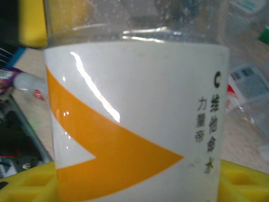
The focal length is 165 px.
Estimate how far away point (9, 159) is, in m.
0.42
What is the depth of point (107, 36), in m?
0.05
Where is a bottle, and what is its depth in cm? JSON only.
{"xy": [134, 118], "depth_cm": 4.4}
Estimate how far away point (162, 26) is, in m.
0.05
